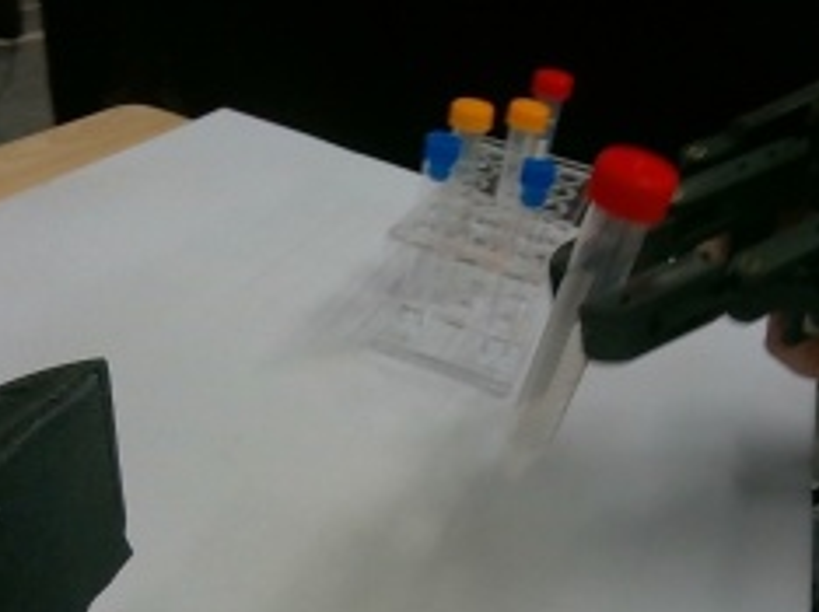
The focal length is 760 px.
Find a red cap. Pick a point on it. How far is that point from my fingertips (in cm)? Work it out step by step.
Where the fingertips would meet: pixel (484, 412), depth ≈ 11.4 cm
Red cap: pixel (635, 176), depth ≈ 18.7 cm
Forward = object depth - fingertip depth = 18.7 - 11.4 = 7.3 cm
Right of the fingertips ≈ 4.3 cm
Down from the fingertips ≈ -5.3 cm
Straight-line distance = √(forward² + right² + down²) = √(7.3² + 4.3² + (-5.3)²) = 10.0 cm
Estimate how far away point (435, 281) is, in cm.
39.0
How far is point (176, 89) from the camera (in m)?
1.46
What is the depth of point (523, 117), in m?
0.41
